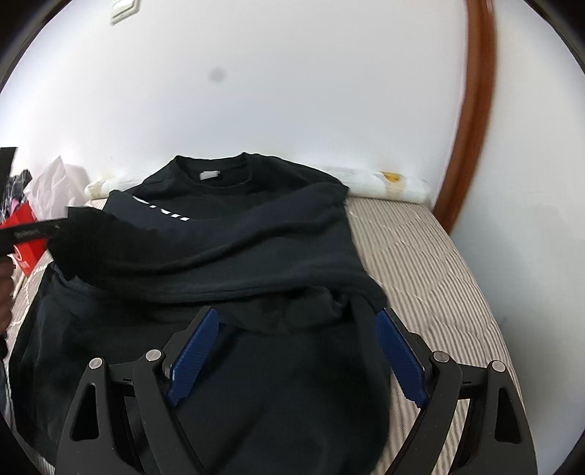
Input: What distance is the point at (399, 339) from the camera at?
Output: From the lens, the point at (399, 339) is about 0.082 m away.
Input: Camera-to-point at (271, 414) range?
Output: The depth of the point at (271, 414) is 0.143 m.
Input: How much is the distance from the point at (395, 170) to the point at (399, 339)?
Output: In the real scene, the point at (395, 170) and the point at (399, 339) are separated by 0.486 m, point to point.
